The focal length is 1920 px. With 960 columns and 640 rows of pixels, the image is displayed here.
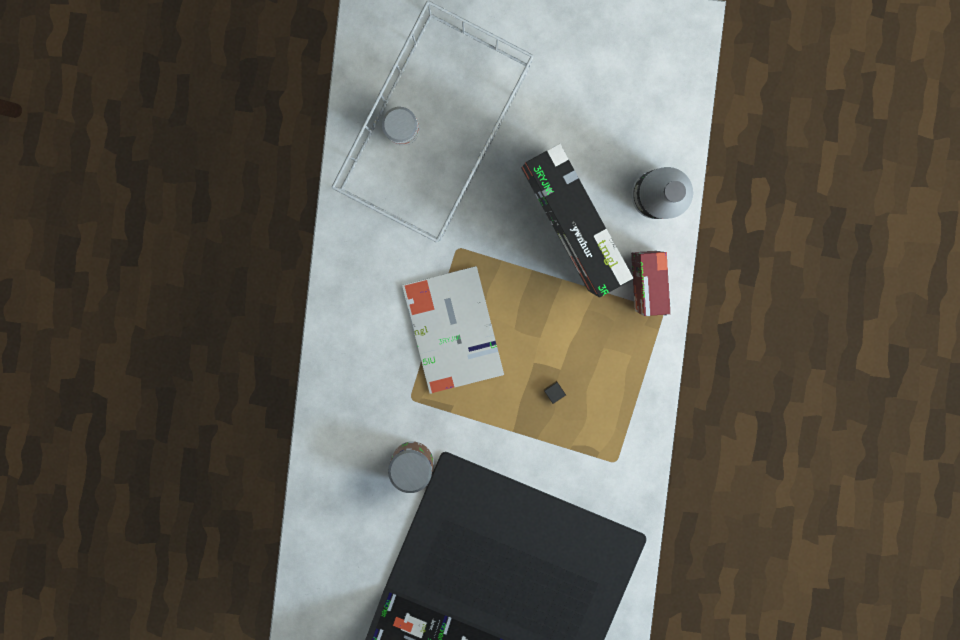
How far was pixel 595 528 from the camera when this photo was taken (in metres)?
3.021

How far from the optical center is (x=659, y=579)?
372.5 cm

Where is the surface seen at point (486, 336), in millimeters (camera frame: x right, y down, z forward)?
(10, 26, 3005)

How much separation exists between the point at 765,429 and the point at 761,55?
2.354 feet

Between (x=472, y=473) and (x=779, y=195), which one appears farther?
(x=779, y=195)

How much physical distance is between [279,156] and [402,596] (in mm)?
1033

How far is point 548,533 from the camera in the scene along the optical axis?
9.911 feet

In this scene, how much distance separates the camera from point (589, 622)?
9.934 ft

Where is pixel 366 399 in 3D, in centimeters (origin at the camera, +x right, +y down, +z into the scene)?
(-17.8, 12.5, 302.2)

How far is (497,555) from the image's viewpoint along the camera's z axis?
3.021m

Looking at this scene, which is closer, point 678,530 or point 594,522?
point 594,522

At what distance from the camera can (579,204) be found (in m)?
2.724

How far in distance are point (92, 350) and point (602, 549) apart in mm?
1197

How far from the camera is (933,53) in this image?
12.061 ft

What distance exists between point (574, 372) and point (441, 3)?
0.612m

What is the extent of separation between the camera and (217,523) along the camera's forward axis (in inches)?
146.39

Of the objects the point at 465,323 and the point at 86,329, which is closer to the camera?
the point at 465,323
